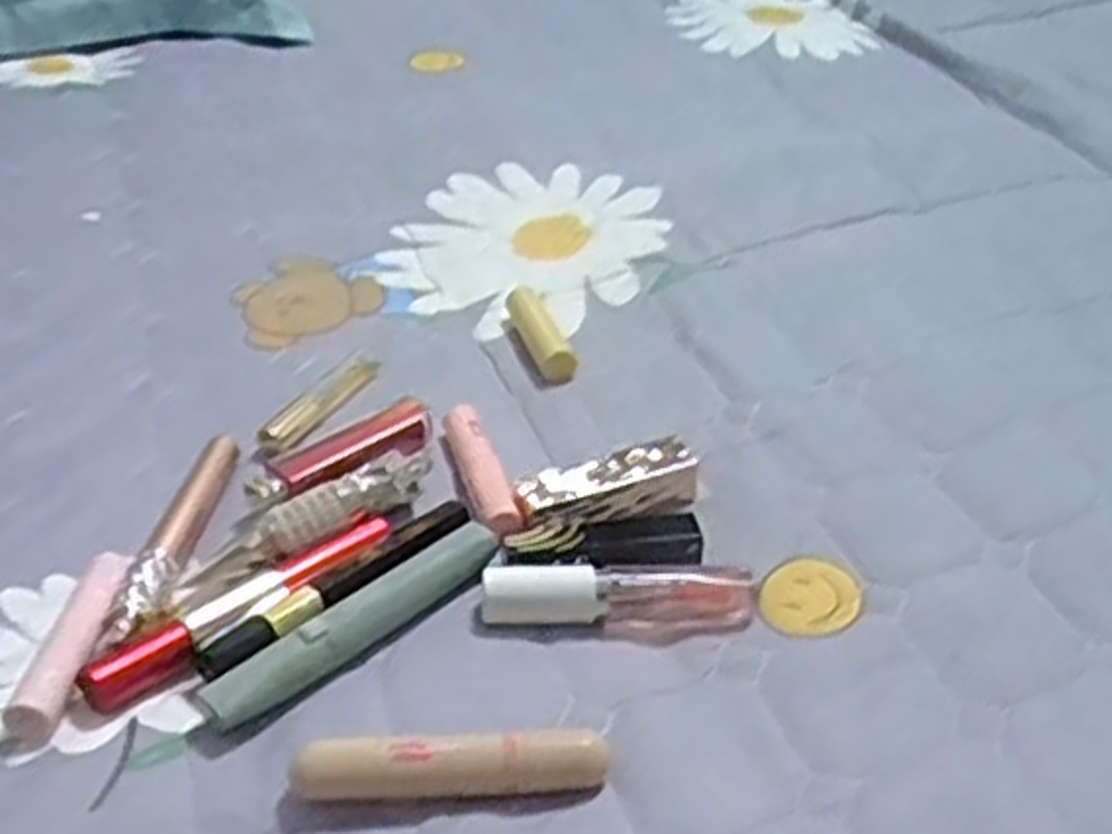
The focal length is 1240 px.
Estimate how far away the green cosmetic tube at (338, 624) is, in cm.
46.2
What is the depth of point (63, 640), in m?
0.44
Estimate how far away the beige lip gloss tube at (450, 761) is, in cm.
41.1
